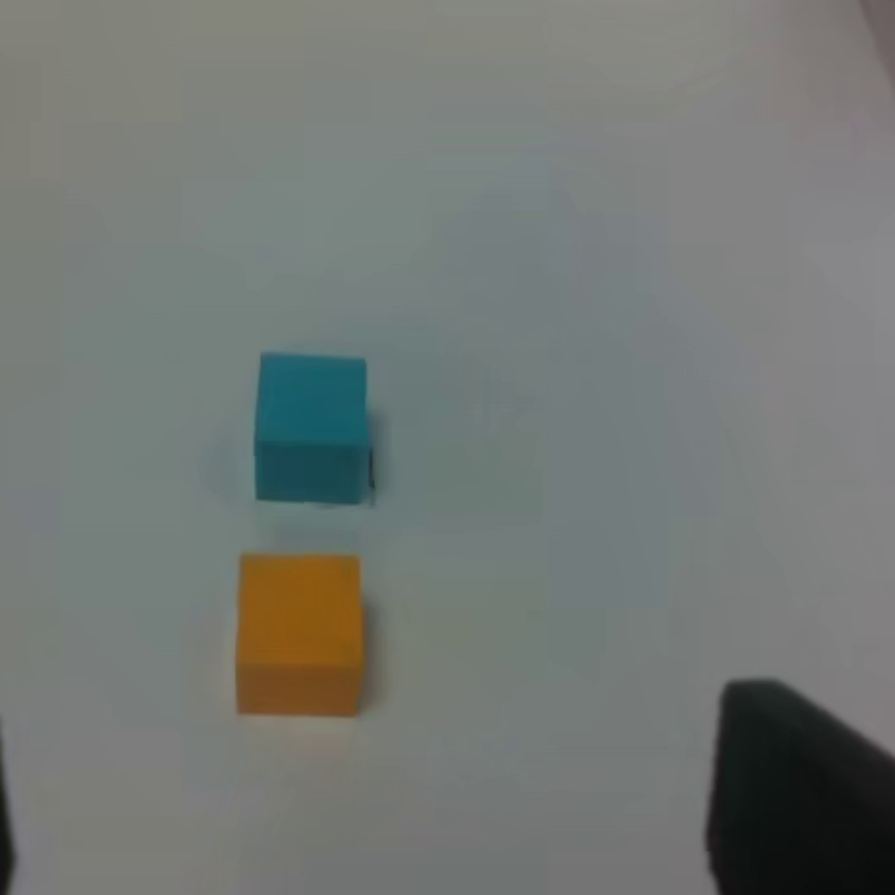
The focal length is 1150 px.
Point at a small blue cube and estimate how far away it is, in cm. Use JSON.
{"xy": [314, 428], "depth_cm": 41.7}
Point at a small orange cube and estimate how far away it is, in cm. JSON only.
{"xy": [301, 633], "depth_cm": 36.8}
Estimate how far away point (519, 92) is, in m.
0.600
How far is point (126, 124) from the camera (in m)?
0.577
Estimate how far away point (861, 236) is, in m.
0.539
